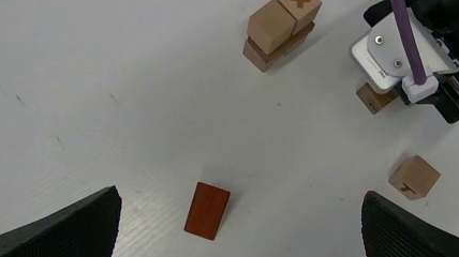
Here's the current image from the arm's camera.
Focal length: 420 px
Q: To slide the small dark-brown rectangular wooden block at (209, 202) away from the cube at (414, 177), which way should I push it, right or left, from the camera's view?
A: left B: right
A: A
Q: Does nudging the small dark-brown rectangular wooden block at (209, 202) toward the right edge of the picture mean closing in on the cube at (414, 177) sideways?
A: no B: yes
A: B
